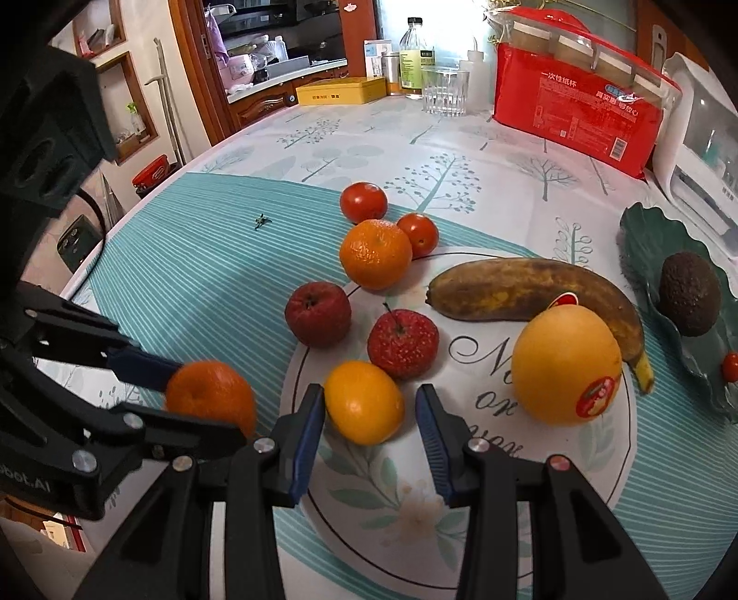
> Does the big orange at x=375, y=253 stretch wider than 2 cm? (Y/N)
Y
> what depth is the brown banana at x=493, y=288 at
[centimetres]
approximately 12.9 cm
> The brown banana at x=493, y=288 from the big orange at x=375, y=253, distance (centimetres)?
approximately 6.3 cm
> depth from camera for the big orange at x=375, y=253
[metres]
approximately 0.143 m
